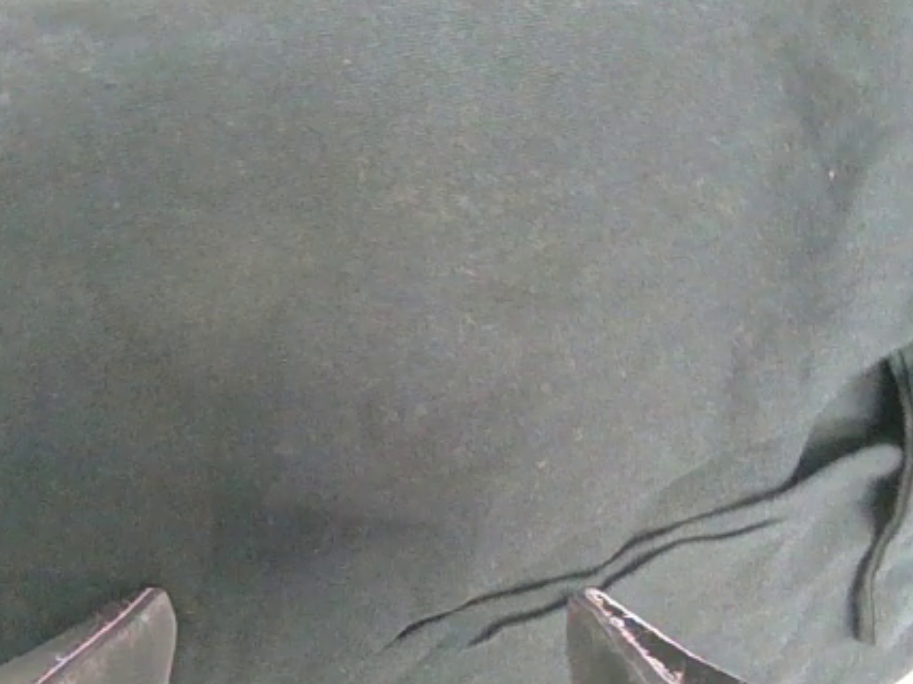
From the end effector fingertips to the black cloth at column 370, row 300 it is 64 mm.
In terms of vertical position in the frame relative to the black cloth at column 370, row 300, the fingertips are further down.
